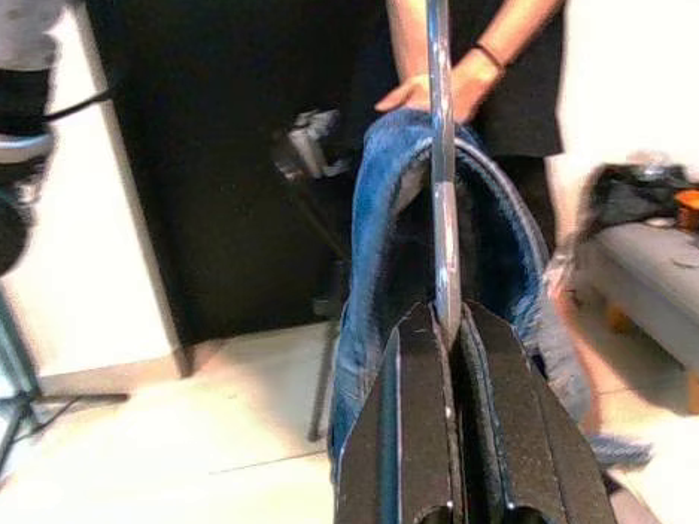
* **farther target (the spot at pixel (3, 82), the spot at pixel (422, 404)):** the spot at pixel (3, 82)
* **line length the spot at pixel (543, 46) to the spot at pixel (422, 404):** 90 cm
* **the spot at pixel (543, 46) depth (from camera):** 87 cm
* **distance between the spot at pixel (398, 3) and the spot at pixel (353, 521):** 85 cm
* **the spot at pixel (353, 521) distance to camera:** 7 cm
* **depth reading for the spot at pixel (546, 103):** 88 cm
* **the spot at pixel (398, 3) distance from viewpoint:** 82 cm
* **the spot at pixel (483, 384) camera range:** 8 cm
